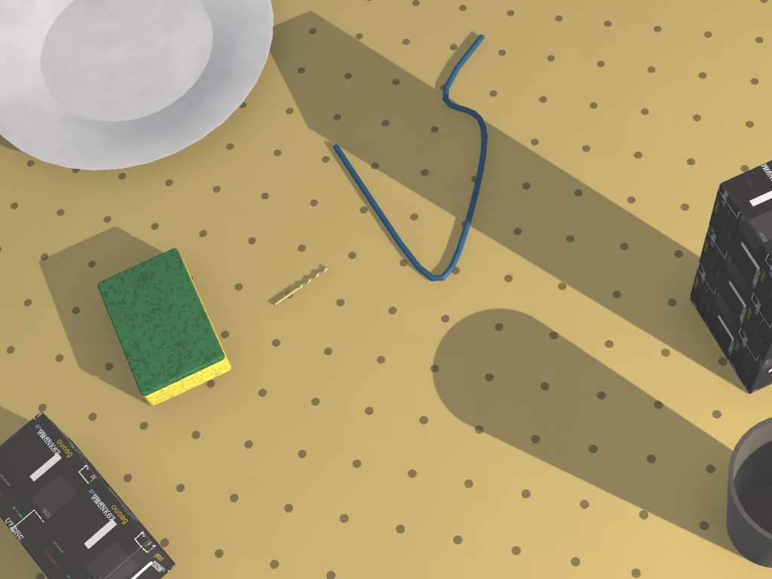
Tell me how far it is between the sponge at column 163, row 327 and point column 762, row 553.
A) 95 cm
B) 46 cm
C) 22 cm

B

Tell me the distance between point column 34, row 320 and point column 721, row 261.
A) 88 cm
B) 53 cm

B

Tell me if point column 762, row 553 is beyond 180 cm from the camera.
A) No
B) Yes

A

